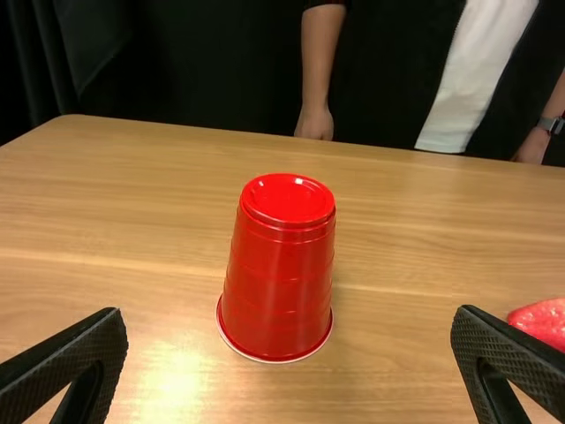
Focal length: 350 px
Q1. Along the viewing direction, how far away is the spot at pixel (325, 64)?
A1. 62.4 centimetres.

Q2. Range to the spot at pixel (25, 155)?
A2. 46.0 centimetres.

Q3. From the camera's point of view, is the spot at pixel (521, 93) or the spot at pixel (308, 248) farther away?
A3. The spot at pixel (521, 93).

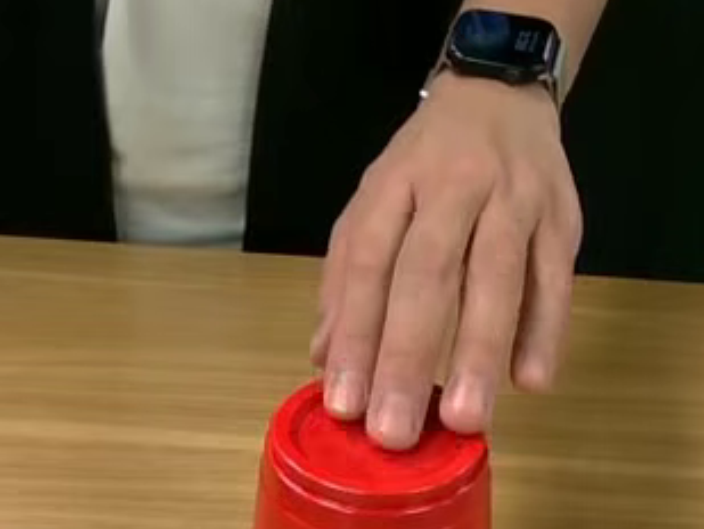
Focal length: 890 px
Q4. Along the viewing direction, how far away is the spot at pixel (12, 486)?
A4. 40.6 centimetres.

Q5. Range to the spot at pixel (388, 286)?
A5. 26.1 centimetres.

Q6. From the camera's point of view, is the spot at pixel (67, 194) or the spot at pixel (23, 450) farther away?
A6. The spot at pixel (67, 194).

